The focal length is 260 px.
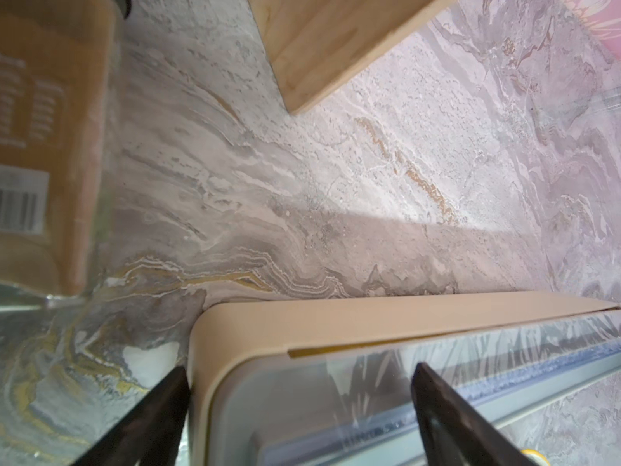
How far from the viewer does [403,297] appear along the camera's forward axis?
185 mm

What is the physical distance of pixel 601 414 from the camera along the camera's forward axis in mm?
414

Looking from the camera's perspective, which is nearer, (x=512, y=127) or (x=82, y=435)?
(x=82, y=435)

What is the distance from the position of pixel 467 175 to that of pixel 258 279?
7.81 inches

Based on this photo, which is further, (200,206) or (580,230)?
(580,230)

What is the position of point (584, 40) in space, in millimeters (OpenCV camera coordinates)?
(363, -240, 355)

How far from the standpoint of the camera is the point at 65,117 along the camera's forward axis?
0.064 metres

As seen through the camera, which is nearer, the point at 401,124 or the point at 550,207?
the point at 401,124

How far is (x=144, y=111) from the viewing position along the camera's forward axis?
108 millimetres

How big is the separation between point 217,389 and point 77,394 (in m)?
0.071

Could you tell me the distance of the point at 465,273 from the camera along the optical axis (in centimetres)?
22.9

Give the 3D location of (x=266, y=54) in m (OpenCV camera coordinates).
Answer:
(-0.023, -0.087, 0.133)

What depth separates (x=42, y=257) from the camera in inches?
2.48

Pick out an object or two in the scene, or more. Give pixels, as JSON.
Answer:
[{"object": "plastic wrap", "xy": [496, 347]}]

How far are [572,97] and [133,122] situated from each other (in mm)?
485

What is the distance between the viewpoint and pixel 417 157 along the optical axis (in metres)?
0.195

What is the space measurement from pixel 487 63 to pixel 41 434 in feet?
1.204

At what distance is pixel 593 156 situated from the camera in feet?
1.255
